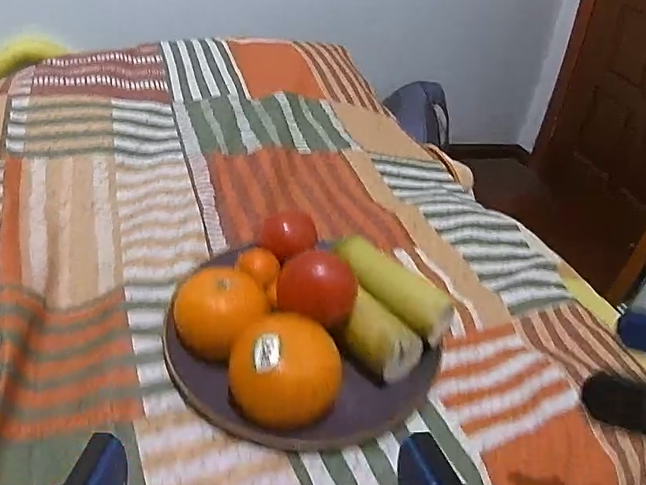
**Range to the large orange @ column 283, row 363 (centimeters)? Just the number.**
26.1

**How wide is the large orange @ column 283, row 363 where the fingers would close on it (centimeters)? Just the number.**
6.4

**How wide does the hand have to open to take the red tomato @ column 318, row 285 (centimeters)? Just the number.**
4.9

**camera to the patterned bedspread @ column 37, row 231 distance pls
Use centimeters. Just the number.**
38.2

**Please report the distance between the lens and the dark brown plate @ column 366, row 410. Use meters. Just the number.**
0.296

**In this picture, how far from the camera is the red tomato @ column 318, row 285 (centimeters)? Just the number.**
29.1

